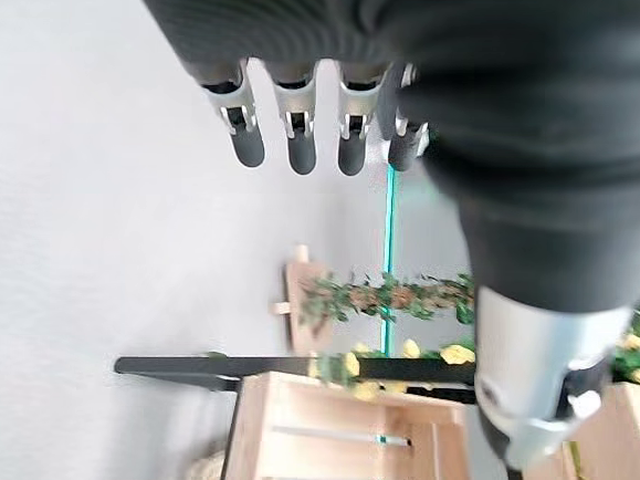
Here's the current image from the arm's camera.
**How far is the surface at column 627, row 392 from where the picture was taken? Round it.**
The camera is 26 cm from the surface at column 627, row 392.

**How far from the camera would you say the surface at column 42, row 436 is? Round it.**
Somewhere near 61 cm.

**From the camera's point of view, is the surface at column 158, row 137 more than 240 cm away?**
no

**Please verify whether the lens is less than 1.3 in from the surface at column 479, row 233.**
no

